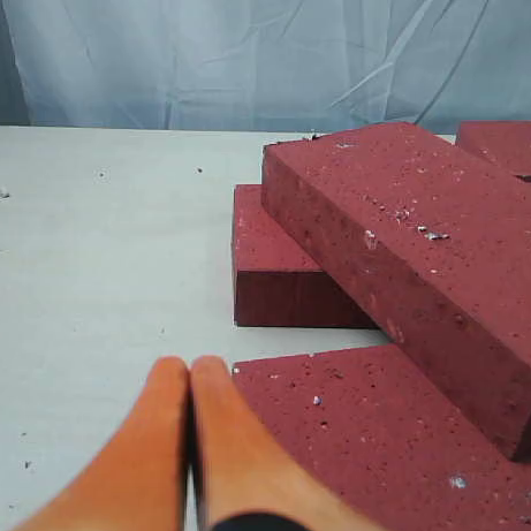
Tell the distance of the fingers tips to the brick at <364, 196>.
Around 255 millimetres to the brick at <364, 196>.

